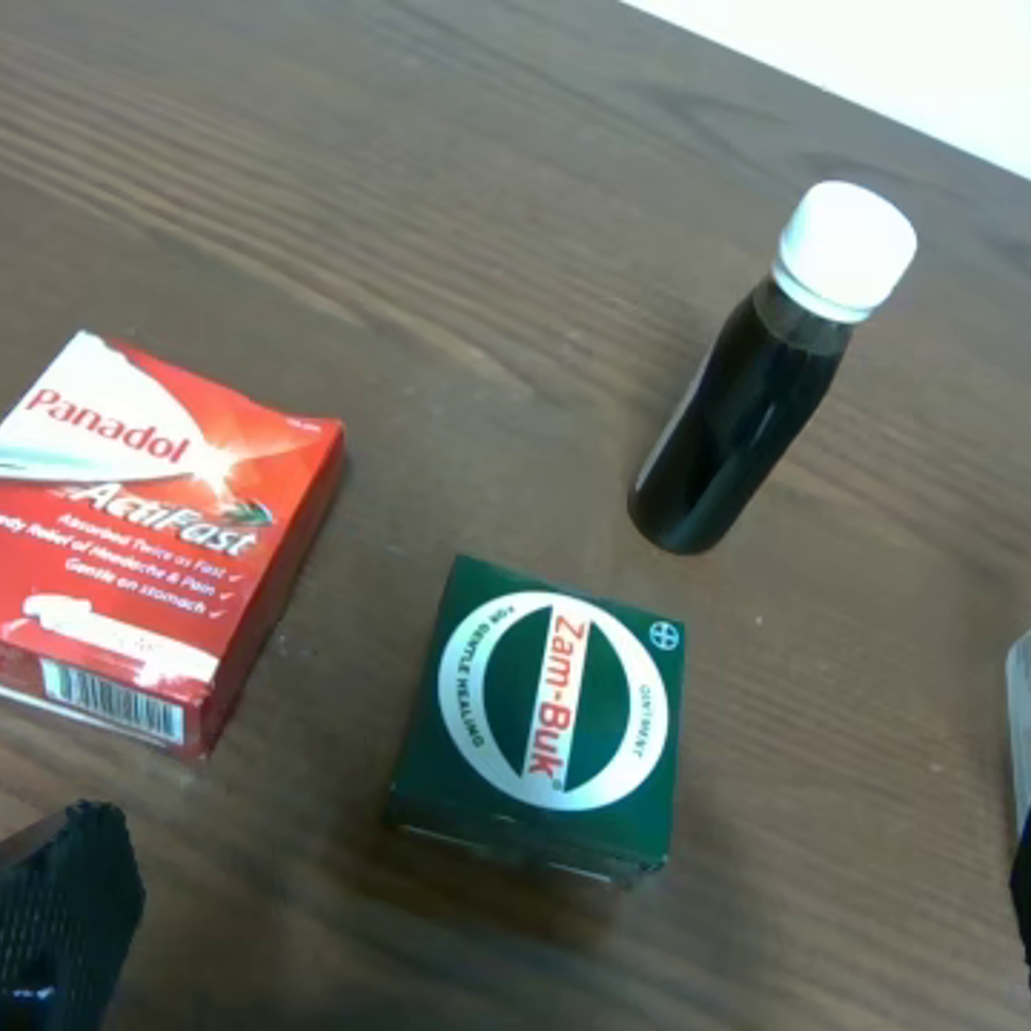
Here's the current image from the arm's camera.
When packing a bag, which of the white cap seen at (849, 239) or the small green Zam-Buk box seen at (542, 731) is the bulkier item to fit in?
The small green Zam-Buk box
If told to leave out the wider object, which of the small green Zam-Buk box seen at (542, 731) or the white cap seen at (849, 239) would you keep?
The white cap
